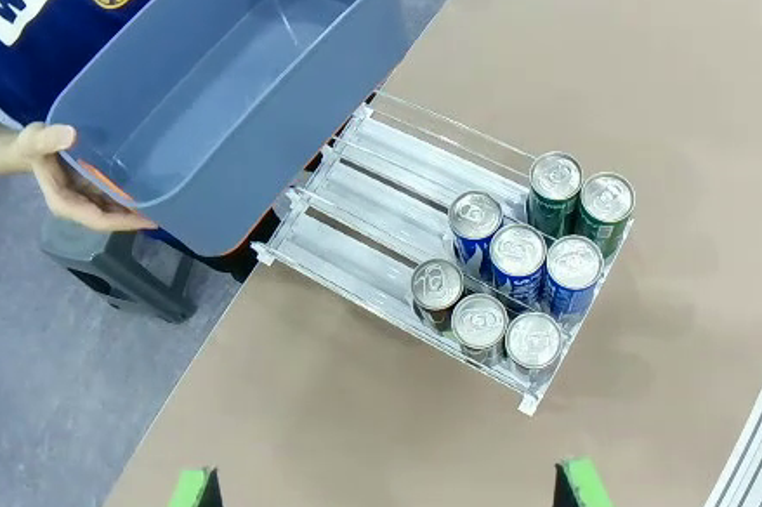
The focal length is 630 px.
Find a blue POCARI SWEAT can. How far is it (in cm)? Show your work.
Pixel: (573, 263)
Endpoints: (545, 276), (597, 281)
Size in the image = √((597 − 545)² + (281 − 276)²) = 52 px
Physical size ≈ 4.8 cm
Depth = focal length × physical size / size in the image = 630 × 4.8 / 52 = 58.2 cm
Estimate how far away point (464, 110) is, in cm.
77.7
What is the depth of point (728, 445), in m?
0.597
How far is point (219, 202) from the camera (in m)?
0.468
